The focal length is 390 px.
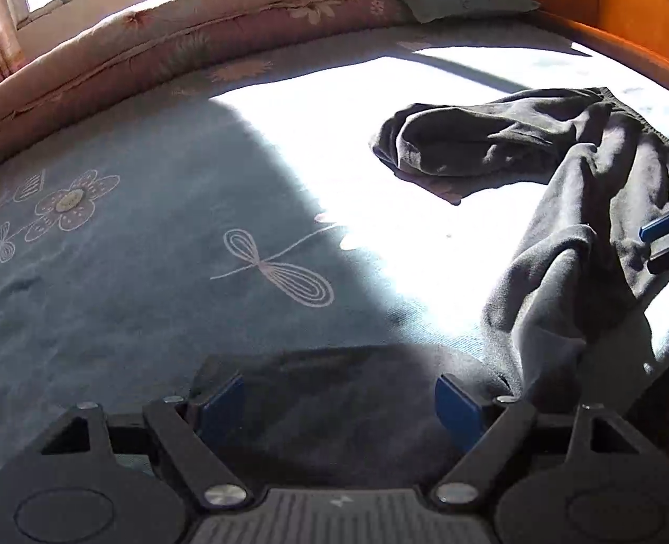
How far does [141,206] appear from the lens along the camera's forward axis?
1.357ft

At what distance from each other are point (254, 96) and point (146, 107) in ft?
0.79

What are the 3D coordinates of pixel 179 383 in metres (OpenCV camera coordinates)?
(-0.111, 0.078, 0.258)

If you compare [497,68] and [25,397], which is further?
[497,68]

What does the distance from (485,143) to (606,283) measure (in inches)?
8.01

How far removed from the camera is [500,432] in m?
0.08

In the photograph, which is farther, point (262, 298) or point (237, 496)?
point (262, 298)

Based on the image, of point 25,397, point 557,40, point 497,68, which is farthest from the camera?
point 557,40

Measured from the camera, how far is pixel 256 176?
1.384ft

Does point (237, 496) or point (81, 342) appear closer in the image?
point (237, 496)

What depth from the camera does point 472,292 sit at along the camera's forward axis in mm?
284

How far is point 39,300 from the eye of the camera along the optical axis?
331mm

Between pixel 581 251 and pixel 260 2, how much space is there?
84.8 cm

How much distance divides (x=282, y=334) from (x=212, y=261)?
0.352 feet

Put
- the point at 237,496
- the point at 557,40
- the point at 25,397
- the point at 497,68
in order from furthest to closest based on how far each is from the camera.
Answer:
the point at 557,40
the point at 497,68
the point at 25,397
the point at 237,496

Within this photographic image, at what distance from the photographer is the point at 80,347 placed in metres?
0.29

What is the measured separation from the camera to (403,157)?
38.0 centimetres

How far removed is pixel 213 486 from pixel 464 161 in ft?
1.28

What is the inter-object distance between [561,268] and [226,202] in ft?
1.04

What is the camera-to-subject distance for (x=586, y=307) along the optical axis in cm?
26.1

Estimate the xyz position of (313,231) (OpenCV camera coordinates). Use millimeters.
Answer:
(-19, -36, 350)

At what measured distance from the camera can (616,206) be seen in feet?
1.09

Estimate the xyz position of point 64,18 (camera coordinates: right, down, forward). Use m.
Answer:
(-1.305, -1.238, 1.262)
